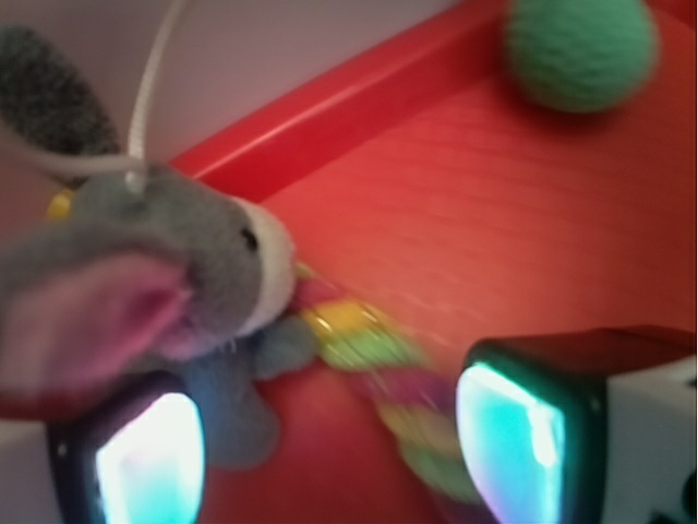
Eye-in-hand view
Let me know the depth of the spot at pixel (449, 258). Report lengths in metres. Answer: 0.096 metres
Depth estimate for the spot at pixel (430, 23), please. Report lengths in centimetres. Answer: 10.1 centimetres
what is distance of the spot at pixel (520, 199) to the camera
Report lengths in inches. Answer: 3.9 inches
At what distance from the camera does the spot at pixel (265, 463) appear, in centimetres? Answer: 8.8 centimetres
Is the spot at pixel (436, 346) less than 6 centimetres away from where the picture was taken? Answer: Nope
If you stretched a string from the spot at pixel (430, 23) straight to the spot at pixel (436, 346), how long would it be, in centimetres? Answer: 9.2 centimetres
